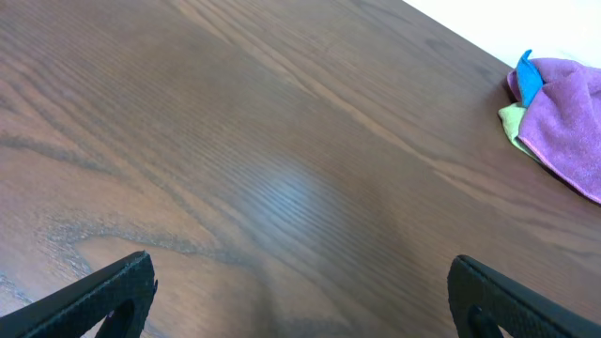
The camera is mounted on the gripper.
In standard image coordinates, is the x value of the green cloth near (512, 113) less than half the image width?
no
If the photo were rotated a quarter turn counterclockwise, would the mauve cloth near (560, 127) end up nearer the bottom or top?
top
Poking the mauve cloth near (560, 127) so it moves away from the image's vertical centre line: left or right side?
left
